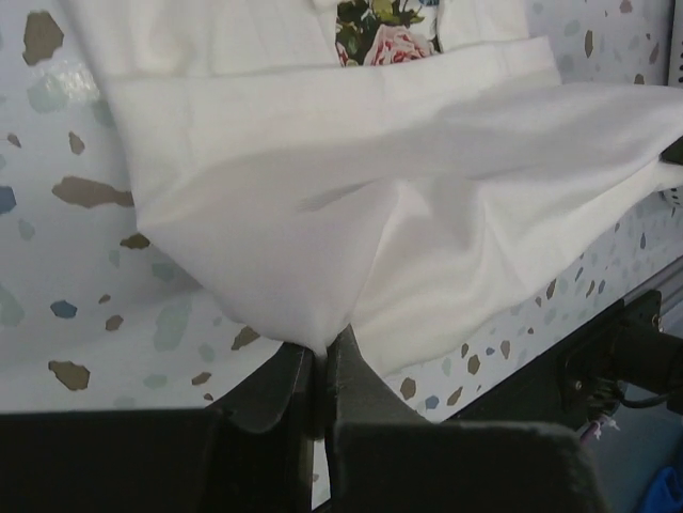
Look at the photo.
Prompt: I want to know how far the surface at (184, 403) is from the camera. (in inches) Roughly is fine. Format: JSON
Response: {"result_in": 9}

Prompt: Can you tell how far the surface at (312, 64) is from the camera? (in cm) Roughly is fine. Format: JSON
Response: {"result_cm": 21}

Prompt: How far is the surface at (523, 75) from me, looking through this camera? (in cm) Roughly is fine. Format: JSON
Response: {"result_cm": 28}

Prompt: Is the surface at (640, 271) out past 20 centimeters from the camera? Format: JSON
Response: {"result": true}

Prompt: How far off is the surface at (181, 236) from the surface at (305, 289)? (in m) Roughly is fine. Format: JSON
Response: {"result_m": 0.06}

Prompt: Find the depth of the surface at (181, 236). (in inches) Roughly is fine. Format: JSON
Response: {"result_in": 6}

